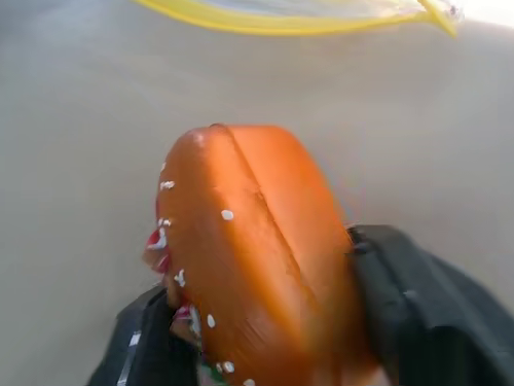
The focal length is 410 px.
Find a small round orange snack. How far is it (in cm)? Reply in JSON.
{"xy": [249, 244], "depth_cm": 7.5}
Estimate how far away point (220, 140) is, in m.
0.088
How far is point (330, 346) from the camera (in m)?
0.074
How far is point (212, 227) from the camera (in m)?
0.078
